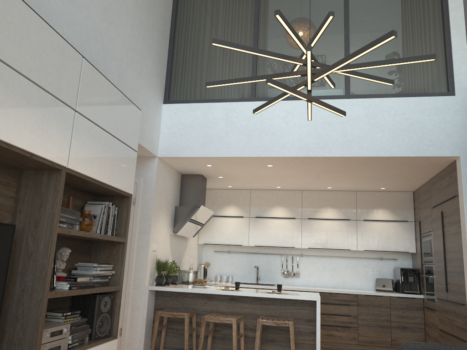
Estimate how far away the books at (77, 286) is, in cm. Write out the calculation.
Edge pixels: (55, 286), (94, 285)
True size: about 27.6 cm
Size in the image = sqrt((94 - 55)^2 + (286 - 285)^2) = 39 px
Focal length: about 400 px
Depth = focal length * true size / size in the image = 400 * 27.6 / 39 = 283.1 cm
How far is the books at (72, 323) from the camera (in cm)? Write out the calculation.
Edge pixels: (45, 323), (87, 321)
True size: about 29.9 cm
Size in the image = sqrt((87 - 45)^2 + (323 - 321)^2) = 42 px
Depth = focal length * true size / size in the image = 400 * 29.9 / 42 = 284.8 cm
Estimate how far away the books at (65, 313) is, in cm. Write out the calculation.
Edge pixels: (46, 314), (80, 312)
True size: about 24.8 cm
Size in the image = sqrt((80 - 46)^2 + (314 - 312)^2) = 34 px
Depth = focal length * true size / size in the image = 400 * 24.8 / 34 = 291.8 cm
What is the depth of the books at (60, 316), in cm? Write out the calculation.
Edge pixels: (46, 317), (79, 314)
True size: about 24.1 cm
Size in the image = sqrt((79 - 46)^2 + (317 - 314)^2) = 33 px
Depth = focal length * true size / size in the image = 400 * 24.1 / 33 = 292.1 cm
